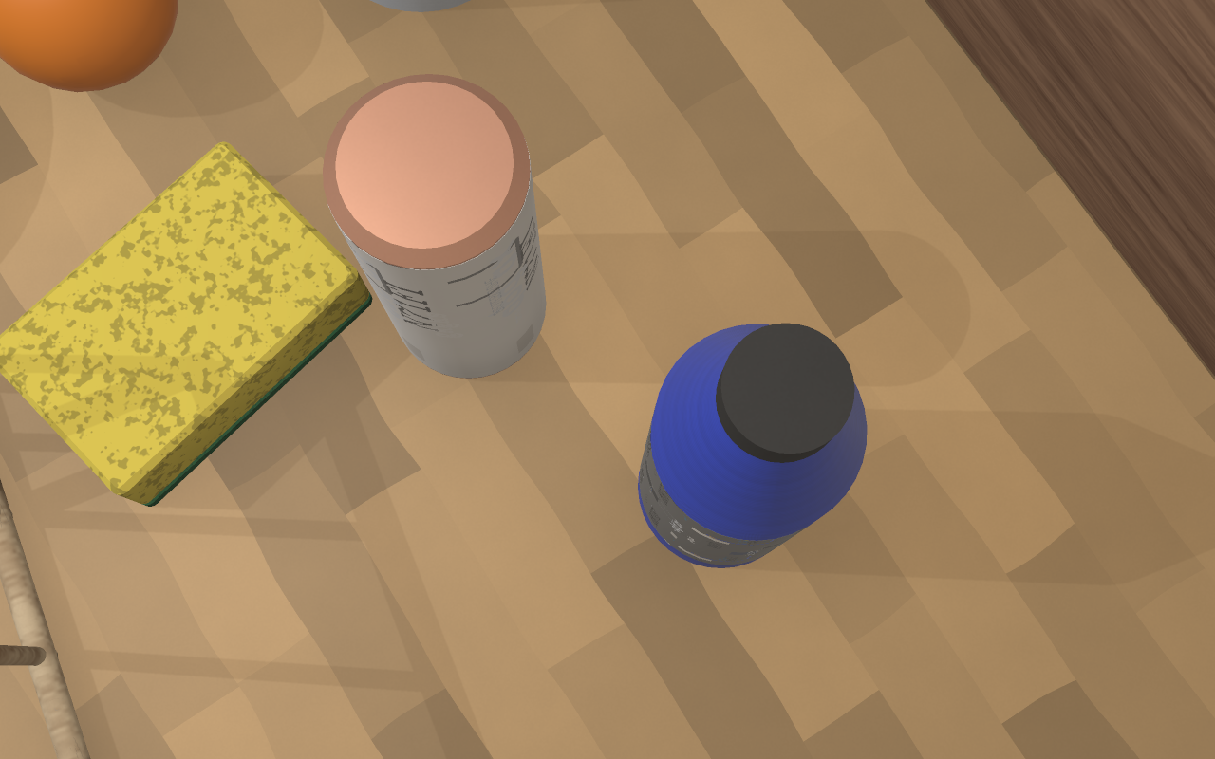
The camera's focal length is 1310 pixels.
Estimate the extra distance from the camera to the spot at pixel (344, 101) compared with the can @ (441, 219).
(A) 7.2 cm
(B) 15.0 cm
B
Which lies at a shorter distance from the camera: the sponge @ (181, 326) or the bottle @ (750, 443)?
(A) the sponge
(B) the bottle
B
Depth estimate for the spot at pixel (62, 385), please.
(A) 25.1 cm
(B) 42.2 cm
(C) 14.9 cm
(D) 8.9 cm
B
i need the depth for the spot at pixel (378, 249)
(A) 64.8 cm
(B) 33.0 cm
B
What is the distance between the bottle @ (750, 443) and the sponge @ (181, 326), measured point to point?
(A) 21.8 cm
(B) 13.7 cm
A
